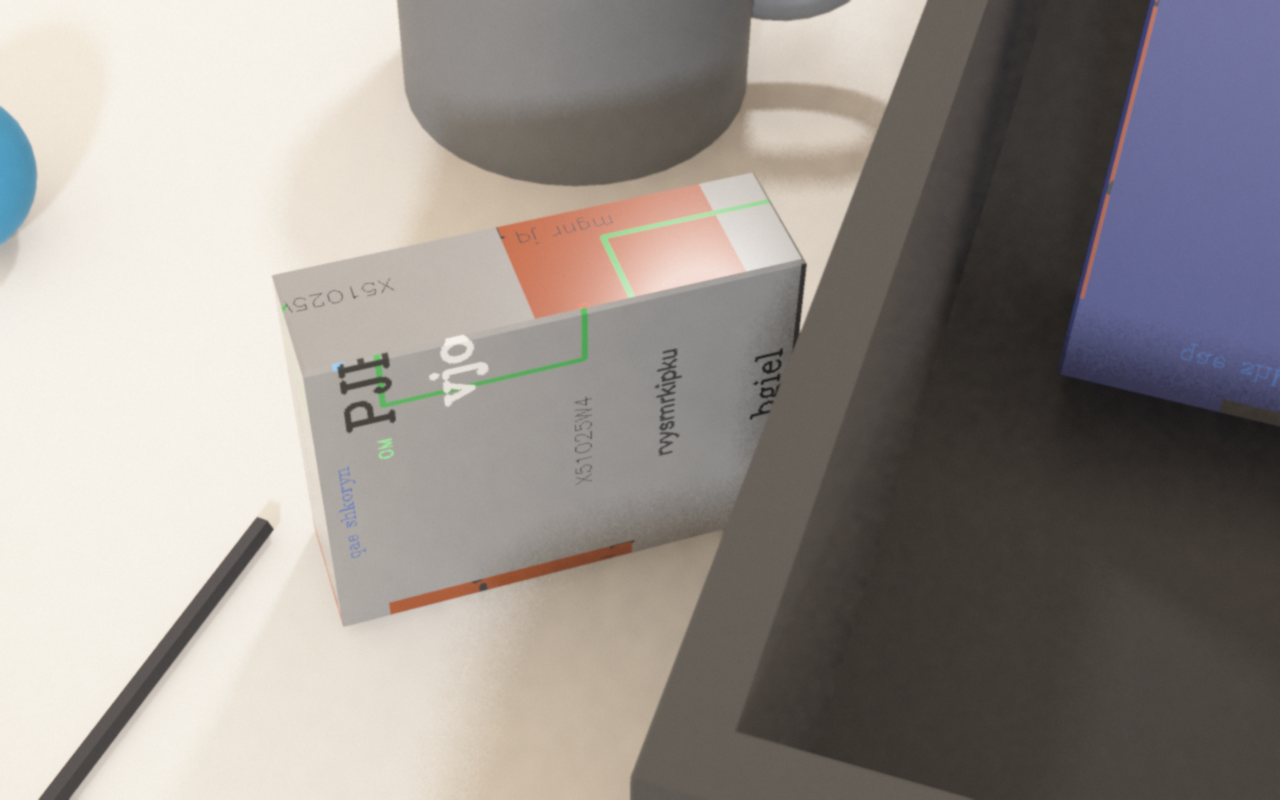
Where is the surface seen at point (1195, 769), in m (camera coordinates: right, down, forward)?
(0.103, 0.069, 0.360)

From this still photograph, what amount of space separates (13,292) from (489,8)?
0.13 m

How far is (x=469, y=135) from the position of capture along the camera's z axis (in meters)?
0.47

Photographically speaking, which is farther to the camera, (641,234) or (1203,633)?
(1203,633)

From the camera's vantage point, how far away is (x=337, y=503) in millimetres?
354

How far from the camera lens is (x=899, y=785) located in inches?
8.72

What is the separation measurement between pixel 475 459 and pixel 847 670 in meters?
0.08

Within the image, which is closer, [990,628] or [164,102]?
[990,628]

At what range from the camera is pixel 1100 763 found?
0.36m

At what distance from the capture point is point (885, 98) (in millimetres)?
498

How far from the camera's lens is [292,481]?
16.04 inches

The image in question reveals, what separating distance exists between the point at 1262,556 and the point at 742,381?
116 mm

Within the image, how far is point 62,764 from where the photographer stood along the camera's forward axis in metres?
0.36

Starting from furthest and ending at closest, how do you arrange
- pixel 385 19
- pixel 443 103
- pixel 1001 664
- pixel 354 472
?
1. pixel 385 19
2. pixel 443 103
3. pixel 1001 664
4. pixel 354 472

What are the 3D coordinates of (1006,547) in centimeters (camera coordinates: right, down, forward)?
(7.5, 3.0, 39.5)

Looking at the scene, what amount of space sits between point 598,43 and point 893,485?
0.413ft

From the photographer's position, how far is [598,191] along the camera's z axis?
1.548 ft
